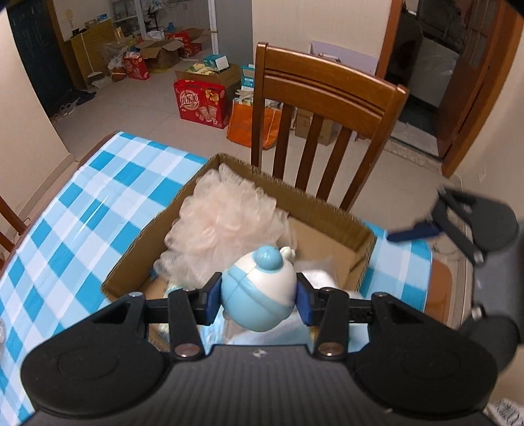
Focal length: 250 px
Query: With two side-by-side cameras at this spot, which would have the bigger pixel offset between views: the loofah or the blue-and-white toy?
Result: The blue-and-white toy
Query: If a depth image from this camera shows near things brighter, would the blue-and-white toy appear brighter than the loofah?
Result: Yes
